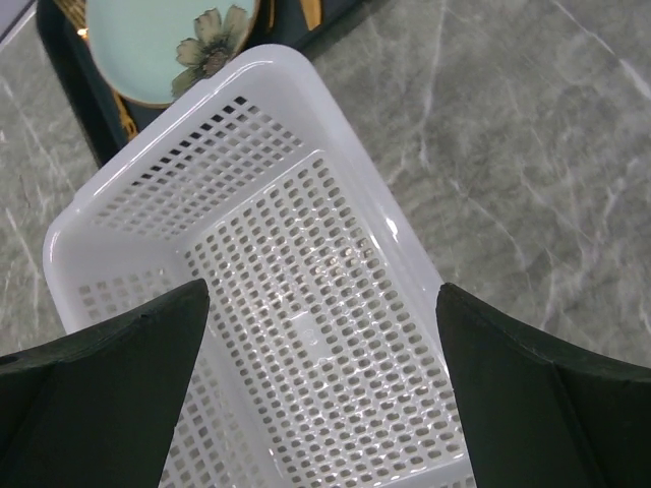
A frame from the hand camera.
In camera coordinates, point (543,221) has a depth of 28.0 cm.
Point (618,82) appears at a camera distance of 26.2 cm.
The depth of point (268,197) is 35.1 cm.
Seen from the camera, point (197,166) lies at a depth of 30.3 cm.
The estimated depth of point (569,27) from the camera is 27.1 cm.
